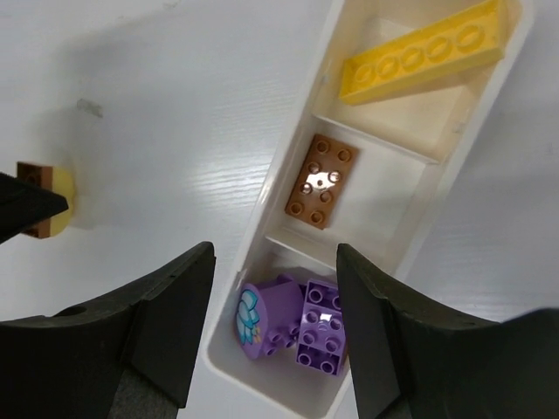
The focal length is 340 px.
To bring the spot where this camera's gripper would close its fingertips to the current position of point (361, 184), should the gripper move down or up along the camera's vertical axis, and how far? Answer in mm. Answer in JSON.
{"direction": "up", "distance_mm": 35}

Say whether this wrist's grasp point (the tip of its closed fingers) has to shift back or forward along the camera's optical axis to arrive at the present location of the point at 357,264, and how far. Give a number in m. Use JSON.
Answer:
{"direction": "back", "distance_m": 0.033}

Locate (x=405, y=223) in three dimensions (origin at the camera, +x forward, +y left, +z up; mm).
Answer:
(232, -80, -11)

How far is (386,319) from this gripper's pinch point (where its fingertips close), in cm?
7.9

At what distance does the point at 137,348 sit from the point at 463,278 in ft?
0.766

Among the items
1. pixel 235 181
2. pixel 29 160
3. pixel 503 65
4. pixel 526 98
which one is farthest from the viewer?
pixel 29 160

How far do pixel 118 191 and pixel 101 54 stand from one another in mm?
121

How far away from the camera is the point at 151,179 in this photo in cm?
30.1

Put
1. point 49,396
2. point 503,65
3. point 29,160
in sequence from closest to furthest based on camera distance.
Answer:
point 49,396, point 503,65, point 29,160

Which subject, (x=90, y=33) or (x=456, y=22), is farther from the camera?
(x=90, y=33)

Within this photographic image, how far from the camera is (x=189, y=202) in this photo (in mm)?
294

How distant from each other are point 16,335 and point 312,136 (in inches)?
8.52

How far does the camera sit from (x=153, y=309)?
85 millimetres

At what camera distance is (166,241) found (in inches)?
11.97

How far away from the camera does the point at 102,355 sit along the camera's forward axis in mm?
62

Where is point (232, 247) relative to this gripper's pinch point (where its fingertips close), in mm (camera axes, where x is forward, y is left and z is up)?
(139, 40, -15)

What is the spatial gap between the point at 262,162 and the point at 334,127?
0.208 feet

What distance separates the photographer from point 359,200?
0.253 meters

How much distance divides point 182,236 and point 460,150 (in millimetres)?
225

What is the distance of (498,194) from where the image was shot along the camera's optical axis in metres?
0.233

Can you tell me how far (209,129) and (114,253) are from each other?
150 millimetres

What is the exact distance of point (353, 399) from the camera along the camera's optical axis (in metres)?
0.277

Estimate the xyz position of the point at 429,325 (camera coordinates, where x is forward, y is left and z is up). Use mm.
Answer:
(62, -26, -22)

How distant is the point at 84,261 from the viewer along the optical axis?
13.00 inches

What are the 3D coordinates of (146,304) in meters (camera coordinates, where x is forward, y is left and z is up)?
(0.081, 0.034, -0.023)

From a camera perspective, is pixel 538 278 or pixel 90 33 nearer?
pixel 538 278
